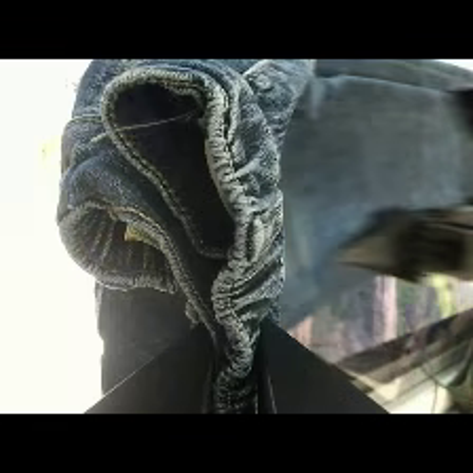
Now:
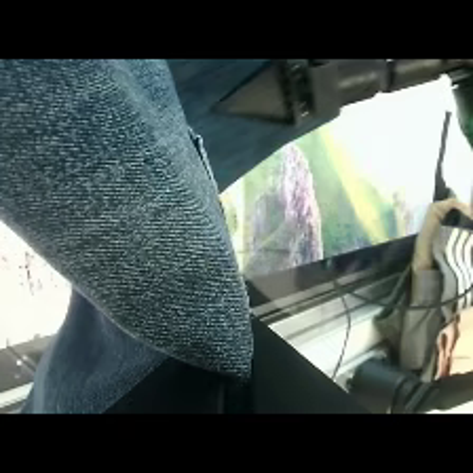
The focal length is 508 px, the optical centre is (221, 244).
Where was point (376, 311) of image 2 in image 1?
[449, 378]
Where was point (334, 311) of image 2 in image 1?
[418, 378]
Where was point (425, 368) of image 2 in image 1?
out of view
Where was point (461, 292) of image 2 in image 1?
out of view
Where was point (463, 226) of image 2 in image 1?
out of view
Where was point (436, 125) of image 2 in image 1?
out of view
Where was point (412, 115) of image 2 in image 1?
out of view
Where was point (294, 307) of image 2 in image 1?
[392, 374]
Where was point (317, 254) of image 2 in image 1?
[410, 326]
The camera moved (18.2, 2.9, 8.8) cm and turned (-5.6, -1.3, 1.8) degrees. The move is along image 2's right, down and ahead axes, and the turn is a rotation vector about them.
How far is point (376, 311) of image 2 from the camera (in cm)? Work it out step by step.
Match in image 1: (449, 378)
Lens distortion: small
Corrected for the turn = (449, 378) rotated by (5.6, 1.3, -1.8) degrees = (462, 320)
Parallax in x = 462 − 376 = 86 px
Pixels from centre = 462 − 221 = 241 px
Depth = (focal length × move right − pixels from centre × move ahead) / parallax = (508 × 18.2 − 241 × 8.8) / 86 = (9245.6 − 2120.8) / 86 = 7124.8 / 86 = 82.8 cm
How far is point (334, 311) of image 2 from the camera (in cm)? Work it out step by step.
Match in image 1: (418, 378)
Lens distortion: small
Corrected for the turn = (418, 378) rotated by (5.6, 1.3, -1.8) degrees = (431, 321)
Parallax in x = 431 − 334 = 97 px
Pixels from centre = 431 − 221 = 210 px
Depth = (focal length × move right − pixels from centre × move ahead) / parallax = (508 × 18.2 − 210 × 8.8) / 97 = (9245.6 − 1848) / 97 = 7397.6 / 97 = 76.3 cm
